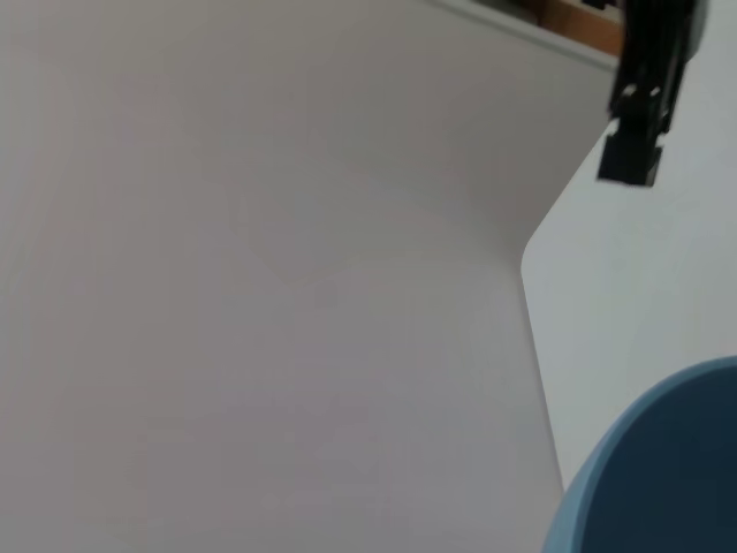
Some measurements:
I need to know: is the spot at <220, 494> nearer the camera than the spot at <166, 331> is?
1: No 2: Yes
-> 2
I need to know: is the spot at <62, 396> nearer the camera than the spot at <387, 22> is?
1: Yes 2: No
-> 1
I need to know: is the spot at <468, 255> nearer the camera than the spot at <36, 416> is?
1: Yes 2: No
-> 2
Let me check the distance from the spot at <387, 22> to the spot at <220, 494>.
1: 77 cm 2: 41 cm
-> 1
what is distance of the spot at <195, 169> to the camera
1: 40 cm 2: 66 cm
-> 2
